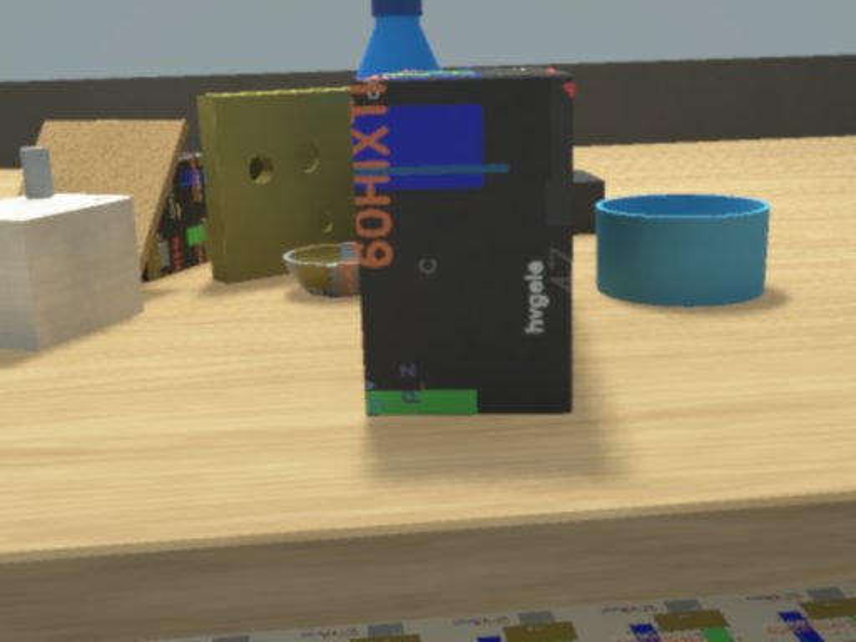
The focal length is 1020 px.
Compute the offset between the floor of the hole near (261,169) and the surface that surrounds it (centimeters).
1.4
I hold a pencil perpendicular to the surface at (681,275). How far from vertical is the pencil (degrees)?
89
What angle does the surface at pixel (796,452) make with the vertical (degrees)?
90
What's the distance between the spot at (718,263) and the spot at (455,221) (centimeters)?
20.8
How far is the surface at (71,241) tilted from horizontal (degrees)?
90
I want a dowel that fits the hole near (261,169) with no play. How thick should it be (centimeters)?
1.6
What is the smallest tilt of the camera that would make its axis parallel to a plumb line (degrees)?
76
